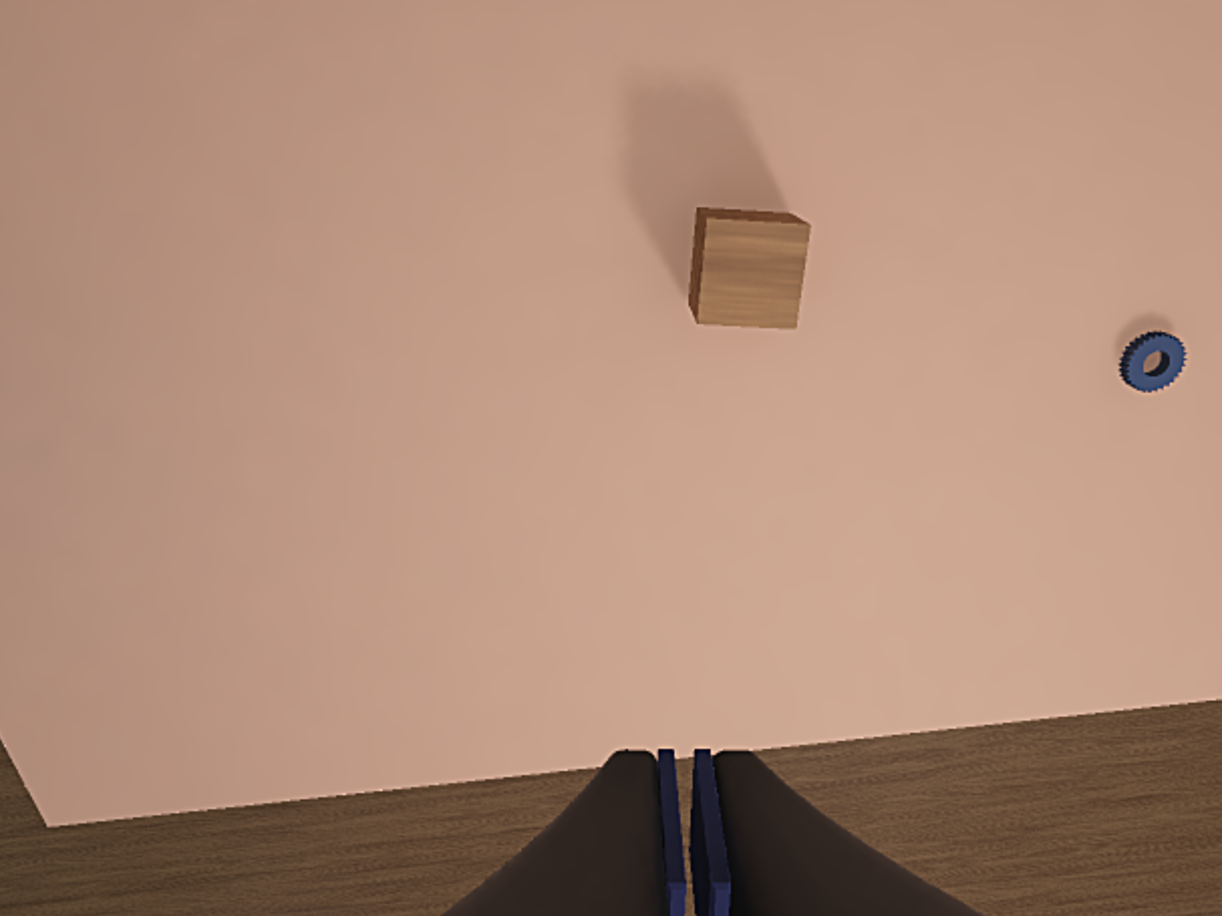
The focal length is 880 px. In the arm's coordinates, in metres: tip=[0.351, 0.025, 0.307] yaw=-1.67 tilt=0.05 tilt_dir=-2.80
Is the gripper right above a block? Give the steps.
Block: pixel (747, 268)
Spot straight below the gripper: (619, 276)
Error right in the image: about 0.051 m
Error up in the image: about 0.011 m
Image right, in the arm's axes = (cos(yaw), sin(yaw)) = (cos(-1.67), sin(-1.67)) = (-0.099, -0.995)
Image up, in the arm's axes = (-sin(yaw), cos(yaw)) = (0.995, -0.099)
Move = error right * image right + error up * image up = 0.051 * (-0.099, -0.995) + 0.011 * (0.995, -0.099) = (0.006, -0.052) m
Goal = tip + move = (0.351, 0.025) + (0.006, -0.052) = (0.357, -0.027) m
Length of the move = sqrt(0.006^2 + (-0.052)^2) = 0.052 m
Lined up (within 0.02 m)? 0.052 >= 0.02, so no
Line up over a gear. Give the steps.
Gear: pixel (1160, 371)
Spot straight below the gripper: (619, 276)
Error right in the image: about 0.262 m
Error up in the image: about -0.041 m
Image right, in the arm's axes = (cos(yaw), sin(yaw)) = (cos(-1.67), sin(-1.67)) = (-0.099, -0.995)
Image up, in the arm's axes = (-sin(yaw), cos(yaw)) = (0.995, -0.099)
Move = error right * image right + error up * image up = 0.262 * (-0.099, -0.995) + (-0.041) * (0.995, -0.099) = (-0.067, -0.257) m
Goal = tip + move = (0.351, 0.025) + (-0.067, -0.257) = (0.284, -0.232) m
Length of the move = sqrt((-0.067)^2 + (-0.257)^2) = 0.266 m
Lined up to begin with (within 0.02 m)? 0.266 >= 0.02, so no
